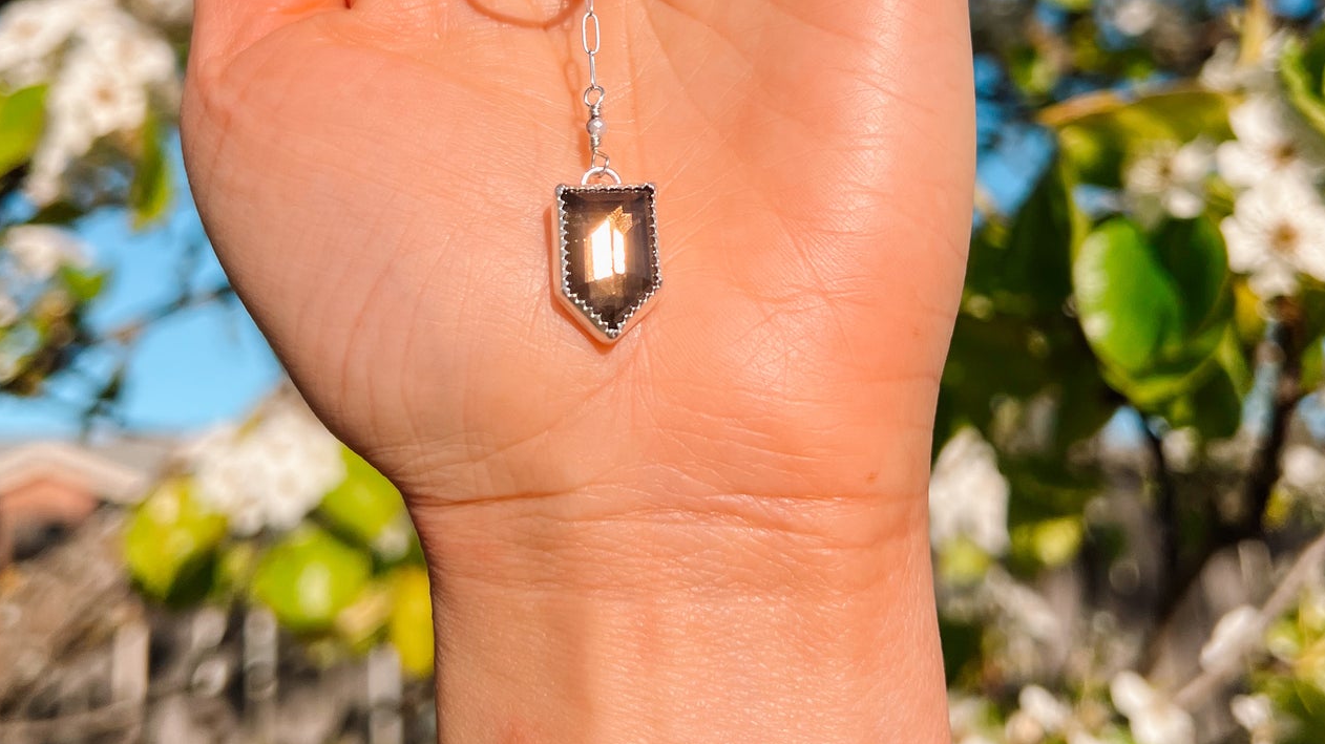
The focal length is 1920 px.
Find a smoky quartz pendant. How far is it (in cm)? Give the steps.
Pixel: (607, 255)
Opposite edges: (607, 186), (607, 342)
Size in the image = 342 - 186 = 156 px
True size ≈ 2.0 cm
Depth = focal length × true size / size in the image = 1920 × 2.0 / 156 = 24.6 cm
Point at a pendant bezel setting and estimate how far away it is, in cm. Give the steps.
Pixel: (572, 247)
Opposite edges: (598, 186), (605, 345)
Size in the image = √((605 - 598)² + (345 - 186)²) = 159 px
True size ≈ 2.1 cm
Depth = focal length × true size / size in the image = 1920 × 2.1 / 159 = 25.4 cm
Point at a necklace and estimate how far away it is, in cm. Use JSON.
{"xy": [598, 196], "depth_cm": 25.6}
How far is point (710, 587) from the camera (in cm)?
24.5
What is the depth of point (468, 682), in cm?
24.8
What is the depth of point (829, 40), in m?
0.260
